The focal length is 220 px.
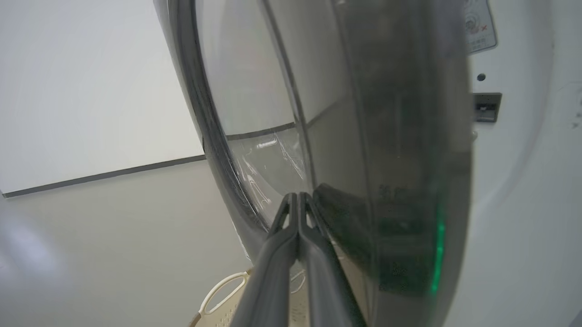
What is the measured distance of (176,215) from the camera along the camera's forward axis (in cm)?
96.2

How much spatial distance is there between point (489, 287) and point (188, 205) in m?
1.07

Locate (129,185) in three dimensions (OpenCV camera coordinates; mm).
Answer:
(-992, 146, 1347)

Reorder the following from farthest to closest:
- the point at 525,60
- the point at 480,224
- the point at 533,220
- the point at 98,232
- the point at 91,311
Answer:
1. the point at 98,232
2. the point at 91,311
3. the point at 480,224
4. the point at 533,220
5. the point at 525,60

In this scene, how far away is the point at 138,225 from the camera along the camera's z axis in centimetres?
92.5

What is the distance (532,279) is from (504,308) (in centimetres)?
4.1

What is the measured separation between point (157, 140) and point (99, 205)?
0.53 metres

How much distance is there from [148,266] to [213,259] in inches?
8.68

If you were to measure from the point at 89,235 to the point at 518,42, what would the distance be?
1312mm

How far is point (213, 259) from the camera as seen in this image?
2.295ft

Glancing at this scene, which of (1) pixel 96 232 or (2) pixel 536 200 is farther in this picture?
(1) pixel 96 232

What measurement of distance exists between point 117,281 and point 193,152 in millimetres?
1010

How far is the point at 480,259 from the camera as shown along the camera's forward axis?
17.4cm

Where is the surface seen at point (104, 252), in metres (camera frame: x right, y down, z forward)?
(-0.689, 0.339, 0.798)

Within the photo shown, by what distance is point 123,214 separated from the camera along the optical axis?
103.3 cm

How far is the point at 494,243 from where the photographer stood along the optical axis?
0.16 m

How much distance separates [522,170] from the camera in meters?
0.14

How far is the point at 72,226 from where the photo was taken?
0.96 meters

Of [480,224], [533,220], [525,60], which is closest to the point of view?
[525,60]

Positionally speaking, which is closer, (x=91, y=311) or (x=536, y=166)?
(x=536, y=166)

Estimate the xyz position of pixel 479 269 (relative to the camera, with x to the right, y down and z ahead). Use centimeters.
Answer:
(15.8, 9.0, 17.8)

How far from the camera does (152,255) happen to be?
29.51 inches

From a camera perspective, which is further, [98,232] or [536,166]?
[98,232]
